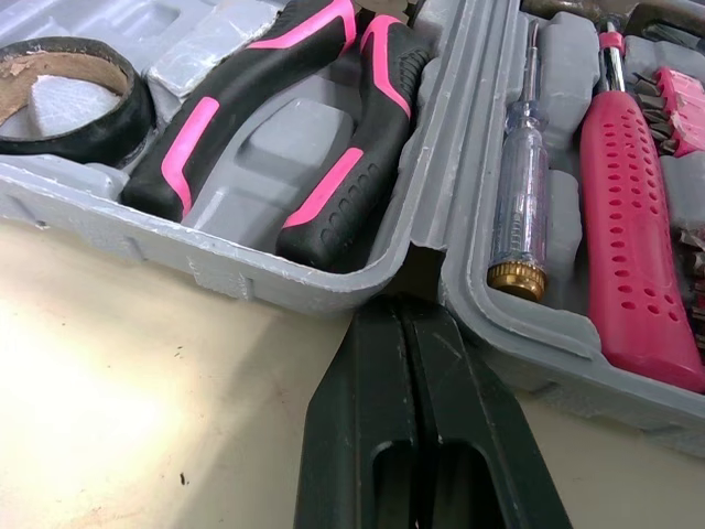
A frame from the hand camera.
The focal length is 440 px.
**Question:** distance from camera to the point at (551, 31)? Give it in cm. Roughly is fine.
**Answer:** 15 centimeters.

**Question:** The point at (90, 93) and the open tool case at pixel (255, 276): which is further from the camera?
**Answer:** The point at (90, 93).

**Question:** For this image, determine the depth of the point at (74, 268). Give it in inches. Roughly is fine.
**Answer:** 4 inches.

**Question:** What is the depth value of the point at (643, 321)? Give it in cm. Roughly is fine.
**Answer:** 9 centimeters.

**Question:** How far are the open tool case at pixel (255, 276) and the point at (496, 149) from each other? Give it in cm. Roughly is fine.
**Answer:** 6 centimeters.

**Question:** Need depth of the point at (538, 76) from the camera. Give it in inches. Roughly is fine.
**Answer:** 5 inches.

